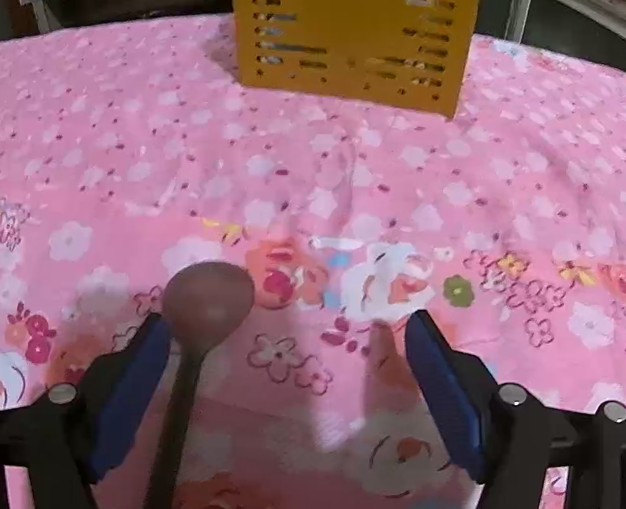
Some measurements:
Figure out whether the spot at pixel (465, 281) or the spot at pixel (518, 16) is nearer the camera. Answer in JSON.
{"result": "spot at pixel (465, 281)"}
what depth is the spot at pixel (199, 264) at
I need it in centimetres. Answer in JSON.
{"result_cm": 15.7}
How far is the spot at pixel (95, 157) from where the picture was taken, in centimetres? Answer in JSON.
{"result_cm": 20.0}
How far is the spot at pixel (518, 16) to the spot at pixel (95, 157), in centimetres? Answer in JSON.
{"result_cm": 143.3}
